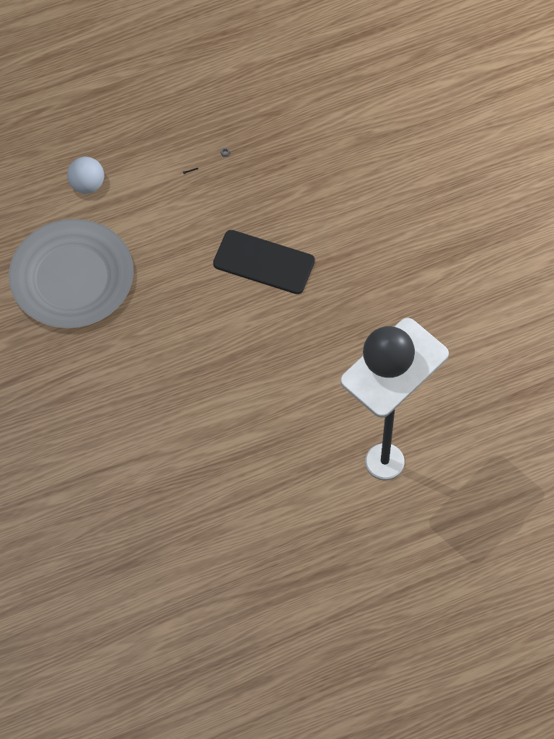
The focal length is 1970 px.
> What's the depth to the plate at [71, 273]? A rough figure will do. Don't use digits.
two hundred ninety-eight centimetres
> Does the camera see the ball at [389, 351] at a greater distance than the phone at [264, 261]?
no
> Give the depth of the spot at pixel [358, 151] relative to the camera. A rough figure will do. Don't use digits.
three hundred eight centimetres
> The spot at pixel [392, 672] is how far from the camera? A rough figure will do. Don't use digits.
two hundred seventy centimetres
